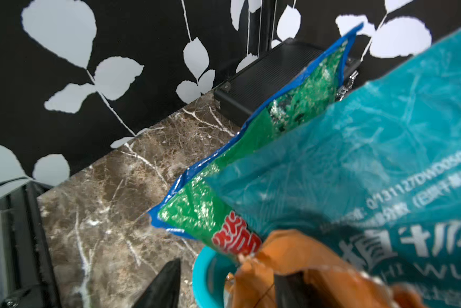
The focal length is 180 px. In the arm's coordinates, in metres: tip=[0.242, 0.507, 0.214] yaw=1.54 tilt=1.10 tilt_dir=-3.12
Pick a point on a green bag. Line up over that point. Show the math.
Green bag: pixel (291, 111)
Going straight down, the gripper lands at: (240, 291)
Gap right in the picture ~ 0.045 m
Gap up in the picture ~ 0.081 m
Picture right, in the arm's axes = (cos(yaw), sin(yaw)) = (cos(1.54), sin(1.54)) = (0.031, 1.000)
Picture up, in the arm's axes = (-sin(yaw), cos(yaw)) = (-1.000, 0.031)
Move = gap right * picture right + gap up * picture up = 0.045 * (0.031, 1.000) + 0.081 * (-1.000, 0.031) = (-0.080, 0.048) m
New position = tip + move = (0.242, 0.507) + (-0.080, 0.048) = (0.162, 0.555) m
Distance to move = sqrt((-0.080)**2 + 0.048**2) = 0.093 m
Lined up to begin with (within 0.02 m)? 0.093 >= 0.02, so no
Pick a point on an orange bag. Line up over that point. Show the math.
Orange bag: pixel (291, 258)
Going straight down, the gripper lands at: (240, 291)
Gap right in the picture ~ 0.027 m
Gap up in the picture ~ -0.001 m
Picture right, in the arm's axes = (cos(yaw), sin(yaw)) = (cos(1.54), sin(1.54)) = (0.031, 1.000)
Picture up, in the arm's axes = (-sin(yaw), cos(yaw)) = (-1.000, 0.031)
Move = gap right * picture right + gap up * picture up = 0.027 * (0.031, 1.000) + (-0.001) * (-1.000, 0.031) = (0.002, 0.027) m
New position = tip + move = (0.242, 0.507) + (0.002, 0.027) = (0.244, 0.534) m
Distance to move = sqrt(0.002**2 + 0.027**2) = 0.027 m
Lined up to begin with (within 0.02 m)? 0.027 >= 0.02, so no
